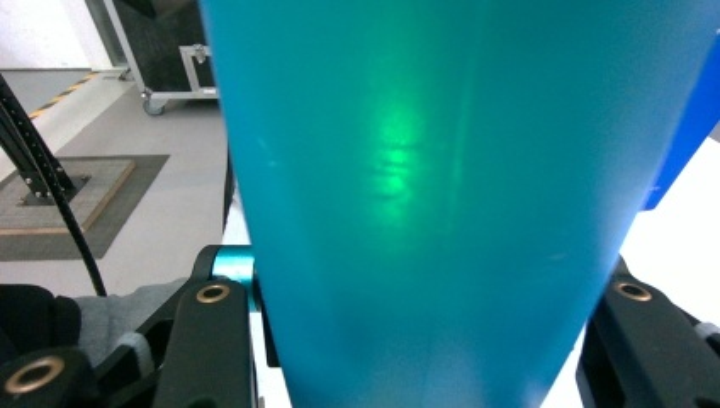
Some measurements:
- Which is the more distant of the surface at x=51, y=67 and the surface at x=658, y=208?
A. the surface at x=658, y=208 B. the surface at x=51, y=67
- B.
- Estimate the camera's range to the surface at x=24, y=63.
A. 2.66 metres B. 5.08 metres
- A.
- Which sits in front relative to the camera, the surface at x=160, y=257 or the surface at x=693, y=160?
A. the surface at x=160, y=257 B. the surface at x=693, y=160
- B.
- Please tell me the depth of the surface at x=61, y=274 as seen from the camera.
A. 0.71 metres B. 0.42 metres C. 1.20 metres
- C.
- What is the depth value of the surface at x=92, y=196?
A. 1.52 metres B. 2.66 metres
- A.
